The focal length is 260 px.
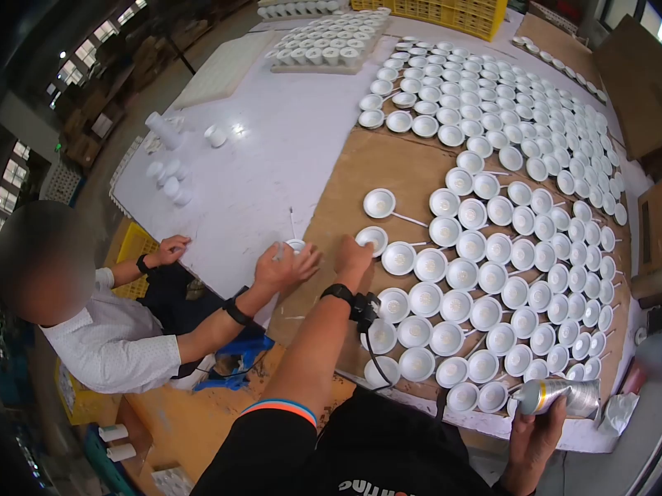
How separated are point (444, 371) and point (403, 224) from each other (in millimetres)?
341

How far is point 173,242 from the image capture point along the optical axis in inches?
25.42

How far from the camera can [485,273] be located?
1.587 feet

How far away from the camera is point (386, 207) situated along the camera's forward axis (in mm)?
566

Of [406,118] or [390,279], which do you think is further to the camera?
[406,118]

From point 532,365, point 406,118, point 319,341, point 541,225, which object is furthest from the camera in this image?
point 406,118

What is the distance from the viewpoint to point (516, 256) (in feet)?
1.56

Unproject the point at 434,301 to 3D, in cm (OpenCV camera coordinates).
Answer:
(21.1, 11.1, 48.5)

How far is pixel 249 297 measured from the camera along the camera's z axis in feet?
1.63

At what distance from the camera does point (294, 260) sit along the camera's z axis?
20.63 inches

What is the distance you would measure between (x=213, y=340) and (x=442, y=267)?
1.660ft

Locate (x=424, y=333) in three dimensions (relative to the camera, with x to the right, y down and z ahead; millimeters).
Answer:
(187, 173, 469)

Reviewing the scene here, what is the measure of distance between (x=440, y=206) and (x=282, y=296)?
0.42 metres

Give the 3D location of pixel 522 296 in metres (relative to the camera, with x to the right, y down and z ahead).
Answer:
(0.424, 0.109, 0.441)

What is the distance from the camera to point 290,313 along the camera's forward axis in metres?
0.56

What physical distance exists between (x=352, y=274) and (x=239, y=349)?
2.582ft

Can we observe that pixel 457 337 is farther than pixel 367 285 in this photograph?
No

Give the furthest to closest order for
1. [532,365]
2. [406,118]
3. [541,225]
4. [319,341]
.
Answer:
[406,118]
[541,225]
[532,365]
[319,341]

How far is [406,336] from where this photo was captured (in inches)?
19.09

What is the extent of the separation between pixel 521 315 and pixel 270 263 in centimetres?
55.8

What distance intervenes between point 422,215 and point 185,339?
605 millimetres

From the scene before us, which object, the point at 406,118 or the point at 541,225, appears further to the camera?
the point at 406,118

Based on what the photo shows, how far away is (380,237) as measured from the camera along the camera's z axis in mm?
553
